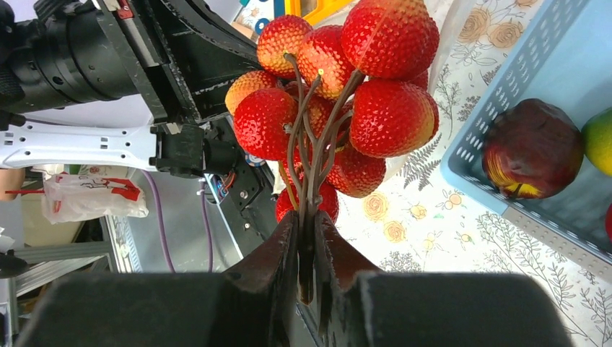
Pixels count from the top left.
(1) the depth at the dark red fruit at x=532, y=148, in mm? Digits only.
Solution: 248
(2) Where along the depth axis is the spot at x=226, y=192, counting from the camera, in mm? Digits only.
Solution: 592
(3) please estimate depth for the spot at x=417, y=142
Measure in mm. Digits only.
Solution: 150
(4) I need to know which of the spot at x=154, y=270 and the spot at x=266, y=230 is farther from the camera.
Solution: spot at x=154, y=270
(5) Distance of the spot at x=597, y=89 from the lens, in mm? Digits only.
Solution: 283
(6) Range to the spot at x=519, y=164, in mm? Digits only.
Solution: 253
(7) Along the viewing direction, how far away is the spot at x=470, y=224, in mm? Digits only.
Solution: 338
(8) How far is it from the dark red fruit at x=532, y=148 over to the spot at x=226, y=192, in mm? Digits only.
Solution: 483
